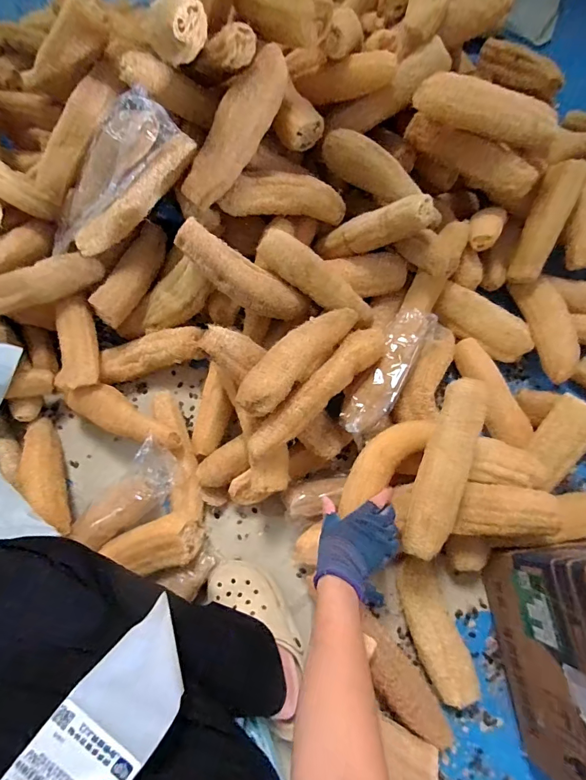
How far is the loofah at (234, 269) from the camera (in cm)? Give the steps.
Endpoints: (176, 235), (297, 320)
Real span ≈ 24.8 cm
Span in pixels = √((297 − 176)² + (320 − 235)²) = 148 px
Focal length ≈ 390 px
Depth = focal length × real span ÷ span in pixels = 390 × 24.8 ÷ 148 = 65.4 cm
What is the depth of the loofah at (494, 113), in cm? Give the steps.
Endpoints: (418, 87), (555, 136)
Real span ≈ 24.6 cm
Span in pixels = √((555 − 418)² + (136 − 87)²) = 145 px
Depth = focal length × real span ÷ span in pixels = 390 × 24.6 ÷ 145 = 66.2 cm
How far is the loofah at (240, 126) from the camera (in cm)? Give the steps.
Endpoints: (280, 48), (192, 204)
Real span ≈ 29.4 cm
Span in pixels = √((280 − 192)² + (204 − 48)²) = 179 px
Depth = focal length × real span ÷ span in pixels = 390 × 29.4 ÷ 179 = 64.1 cm
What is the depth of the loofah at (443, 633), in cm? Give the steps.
Endpoints: (405, 557), (466, 708)
Real span ≈ 26.2 cm
Span in pixels = √((466 − 405)² + (708 − 557)²) = 163 px
Depth = focal length × real span ÷ span in pixels = 390 × 26.2 ÷ 163 = 62.7 cm
